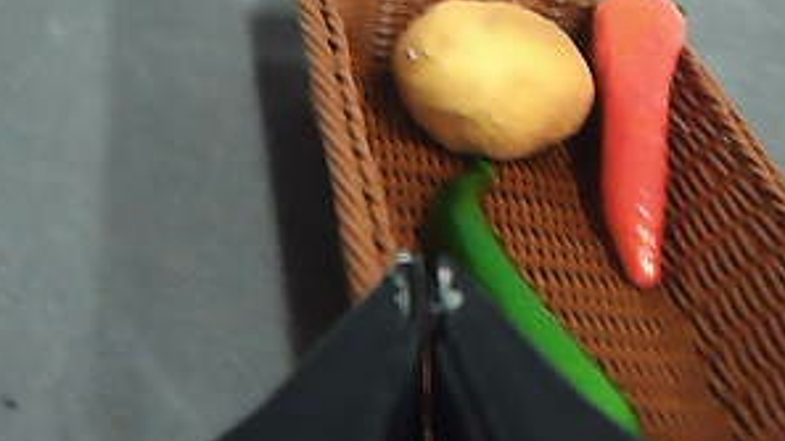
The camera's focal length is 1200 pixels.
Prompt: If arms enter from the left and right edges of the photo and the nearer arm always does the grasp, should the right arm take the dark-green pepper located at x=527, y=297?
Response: Yes

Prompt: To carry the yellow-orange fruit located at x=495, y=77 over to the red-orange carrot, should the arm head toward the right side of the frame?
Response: Yes

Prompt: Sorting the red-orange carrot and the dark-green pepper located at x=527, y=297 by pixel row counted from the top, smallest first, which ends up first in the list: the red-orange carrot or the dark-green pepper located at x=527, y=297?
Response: The red-orange carrot

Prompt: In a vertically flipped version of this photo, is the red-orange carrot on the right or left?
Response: Right

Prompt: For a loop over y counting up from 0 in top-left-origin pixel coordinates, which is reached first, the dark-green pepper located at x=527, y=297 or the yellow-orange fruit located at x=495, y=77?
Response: The yellow-orange fruit

